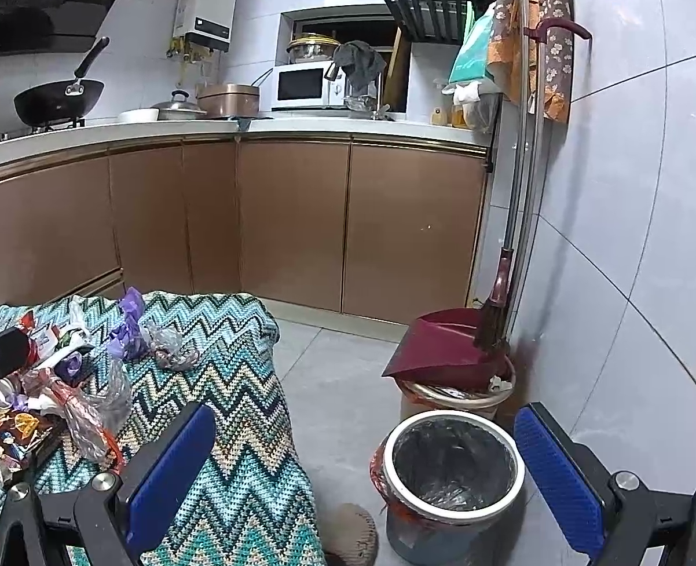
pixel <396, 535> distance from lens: 54 cm
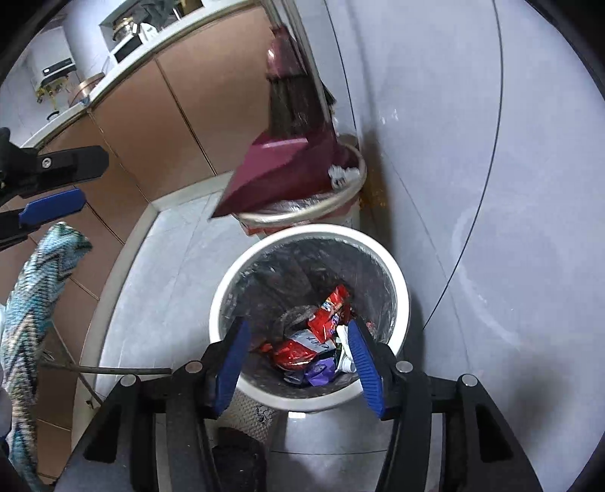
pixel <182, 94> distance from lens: 63 cm
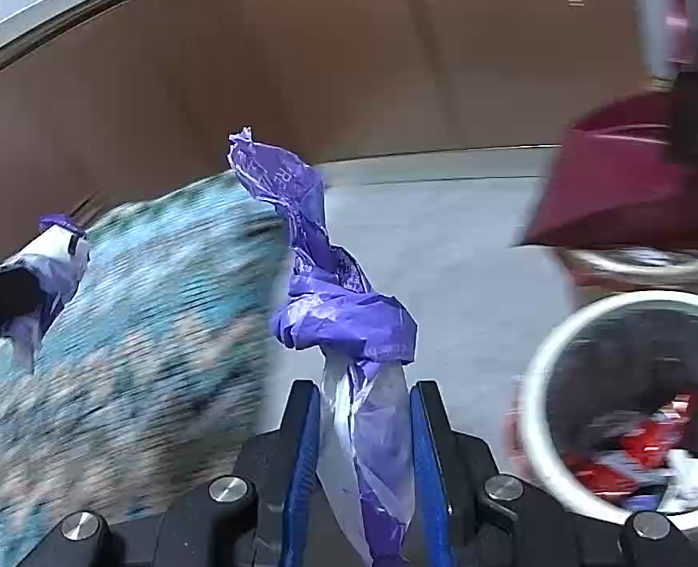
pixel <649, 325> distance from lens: 43 cm
